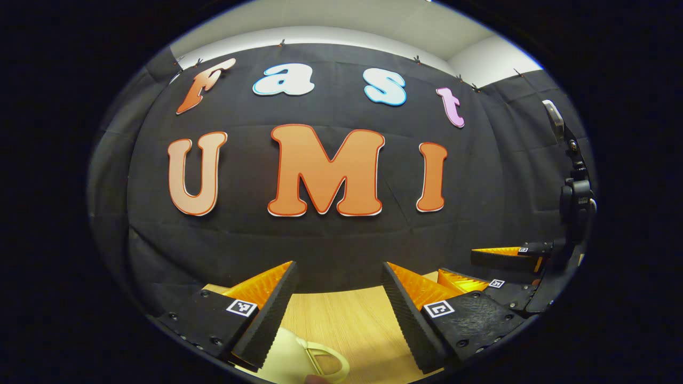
How far does the camera sit from the spot at pixel (x=475, y=135)? Measure in centimetres. Answer in a sentence.
The scene depth at the spot at pixel (x=475, y=135) is 68.1 cm.
How far does the camera sit from the spot at pixel (x=425, y=241)? Measure in centimetres. Answer in a sentence.
The scene depth at the spot at pixel (x=425, y=241) is 62.5 cm.
How far does the camera sit from the spot at pixel (x=375, y=98)? Measure in centimetres. Answer in a sentence.
The scene depth at the spot at pixel (x=375, y=98) is 53.2 cm.
How far does the camera sit from the spot at pixel (x=370, y=134)? Measure in centimetres. Answer in a sentence.
The scene depth at the spot at pixel (x=370, y=134) is 53.4 cm.
How far does the camera sit from the spot at pixel (x=295, y=89)? Measure in centimetres. Answer in a sentence.
The scene depth at the spot at pixel (x=295, y=89) is 46.6 cm.
How far does the camera sit from the spot at pixel (x=350, y=87)? Measure in centimetres. Answer in a sentence.
The scene depth at the spot at pixel (x=350, y=87) is 51.1 cm.
